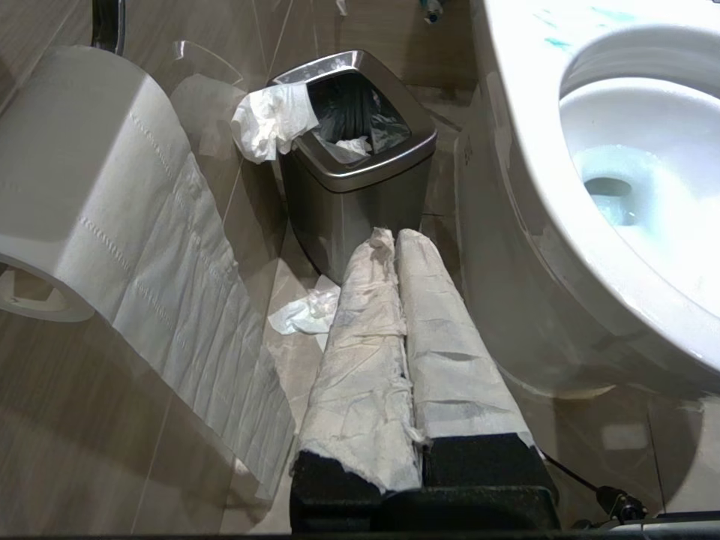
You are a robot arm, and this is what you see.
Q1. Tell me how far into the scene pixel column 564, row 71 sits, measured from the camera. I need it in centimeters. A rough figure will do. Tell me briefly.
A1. About 50cm.

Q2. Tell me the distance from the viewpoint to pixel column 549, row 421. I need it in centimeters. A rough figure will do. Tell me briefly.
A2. Pixel column 549, row 421 sits about 71cm away.

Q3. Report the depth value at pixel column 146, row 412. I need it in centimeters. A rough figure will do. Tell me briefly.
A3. Approximately 42cm.

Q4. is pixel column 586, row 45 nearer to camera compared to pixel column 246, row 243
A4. Yes

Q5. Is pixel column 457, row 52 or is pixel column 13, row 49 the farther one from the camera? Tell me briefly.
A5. Pixel column 457, row 52, by depth.

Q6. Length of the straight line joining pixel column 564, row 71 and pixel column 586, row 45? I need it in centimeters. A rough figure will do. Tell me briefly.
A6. My estimate is 5cm.

